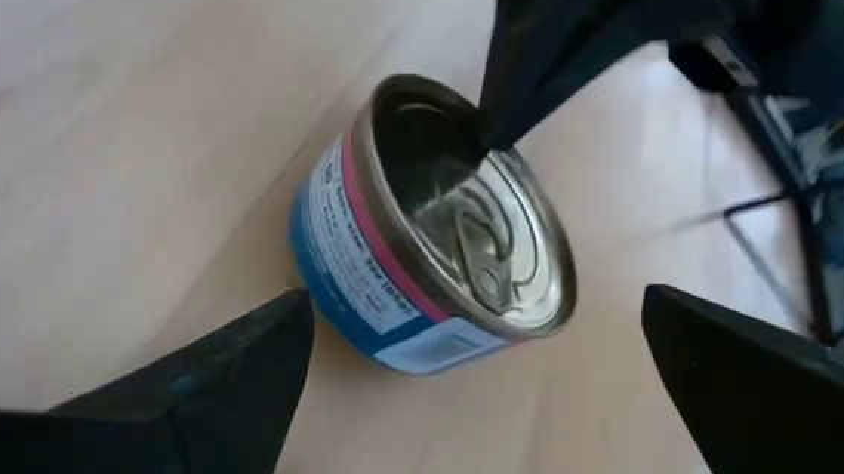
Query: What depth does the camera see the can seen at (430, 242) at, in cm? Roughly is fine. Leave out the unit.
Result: 13
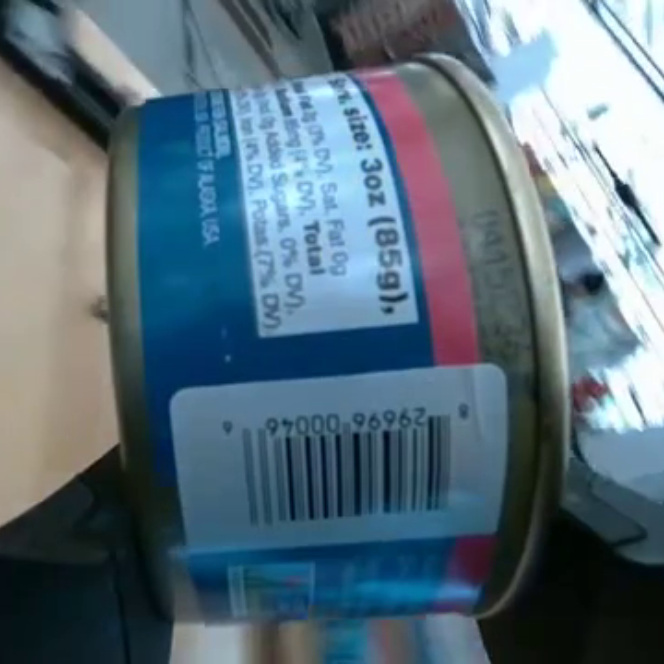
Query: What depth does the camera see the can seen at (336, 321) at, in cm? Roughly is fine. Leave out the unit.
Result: 6
